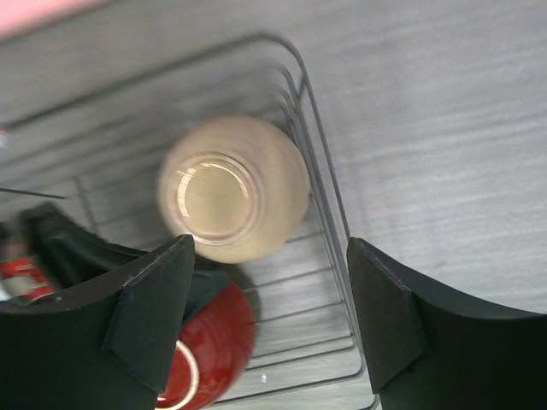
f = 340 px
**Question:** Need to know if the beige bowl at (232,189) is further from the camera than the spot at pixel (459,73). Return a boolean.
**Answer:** false

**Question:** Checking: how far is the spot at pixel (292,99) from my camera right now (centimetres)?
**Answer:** 27.7

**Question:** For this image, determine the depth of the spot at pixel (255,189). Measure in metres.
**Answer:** 0.207

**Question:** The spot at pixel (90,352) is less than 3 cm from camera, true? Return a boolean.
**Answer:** false

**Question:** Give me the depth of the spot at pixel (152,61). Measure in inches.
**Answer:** 11.3

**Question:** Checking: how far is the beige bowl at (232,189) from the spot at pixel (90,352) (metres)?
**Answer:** 0.146

